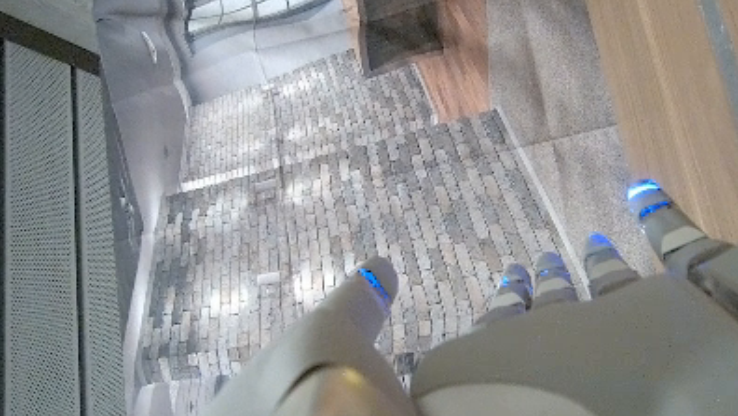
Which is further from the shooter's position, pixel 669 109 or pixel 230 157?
pixel 230 157

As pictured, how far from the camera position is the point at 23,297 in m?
1.314

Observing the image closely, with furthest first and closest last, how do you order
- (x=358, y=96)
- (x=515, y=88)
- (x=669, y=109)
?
(x=358, y=96) → (x=515, y=88) → (x=669, y=109)

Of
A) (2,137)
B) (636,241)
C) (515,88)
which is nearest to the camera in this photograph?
(636,241)

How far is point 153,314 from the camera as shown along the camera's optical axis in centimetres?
74.2

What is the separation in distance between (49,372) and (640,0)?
160.3cm

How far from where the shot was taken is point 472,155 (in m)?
0.529

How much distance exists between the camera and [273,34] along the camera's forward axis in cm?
67.5

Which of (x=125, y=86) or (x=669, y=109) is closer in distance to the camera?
(x=669, y=109)

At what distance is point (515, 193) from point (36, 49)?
5.238 feet

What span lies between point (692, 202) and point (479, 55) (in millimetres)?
333

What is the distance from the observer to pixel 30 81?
1444mm

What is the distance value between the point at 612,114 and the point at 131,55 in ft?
2.612

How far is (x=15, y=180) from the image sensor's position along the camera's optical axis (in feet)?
4.448

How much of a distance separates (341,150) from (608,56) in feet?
1.209

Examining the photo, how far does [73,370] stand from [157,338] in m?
0.858

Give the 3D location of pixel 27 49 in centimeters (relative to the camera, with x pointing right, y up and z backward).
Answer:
(-101.8, 44.8, -145.4)

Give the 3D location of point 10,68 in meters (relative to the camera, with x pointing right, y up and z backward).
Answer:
(-1.025, 0.380, -1.404)

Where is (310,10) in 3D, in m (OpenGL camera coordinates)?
(-0.083, 0.281, -0.657)

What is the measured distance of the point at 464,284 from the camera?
53.0cm

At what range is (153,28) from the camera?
2.569 ft

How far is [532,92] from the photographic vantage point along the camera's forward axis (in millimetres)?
499

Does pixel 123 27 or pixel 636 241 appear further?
pixel 123 27
